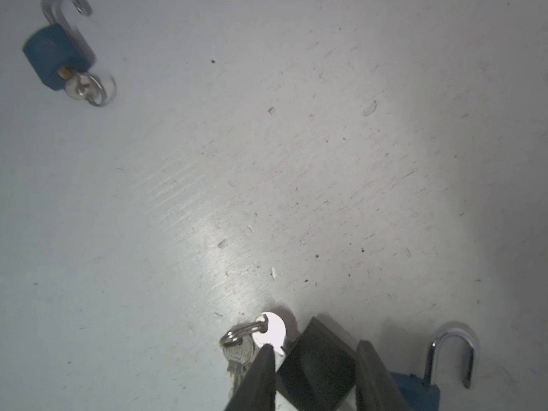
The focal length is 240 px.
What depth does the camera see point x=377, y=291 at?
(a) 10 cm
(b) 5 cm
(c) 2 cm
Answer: (a)
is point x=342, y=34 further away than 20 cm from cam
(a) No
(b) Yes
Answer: (a)
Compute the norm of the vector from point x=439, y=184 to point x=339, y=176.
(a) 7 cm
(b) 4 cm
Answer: (b)
